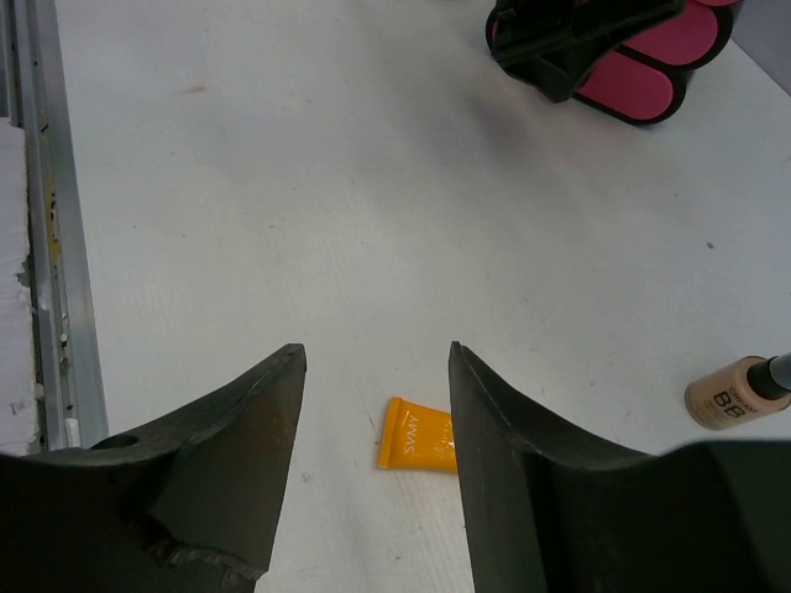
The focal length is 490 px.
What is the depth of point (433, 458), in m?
0.294
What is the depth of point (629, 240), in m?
0.405
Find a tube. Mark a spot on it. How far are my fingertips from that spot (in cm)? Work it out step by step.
Where the fingertips would meet: at (375, 357), depth: about 14.9 cm
Tube: at (418, 439), depth: about 29.9 cm
Forward = object depth - fingertip depth = 29.9 - 14.9 = 15.0 cm
Right of the fingertips: about 2.0 cm
Down from the fingertips: about 6.7 cm
Total distance = sqrt(forward^2 + right^2 + down^2) = sqrt(15.0^2 + 2.0^2 + 6.7^2) = 16.5 cm
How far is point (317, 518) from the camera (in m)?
0.286
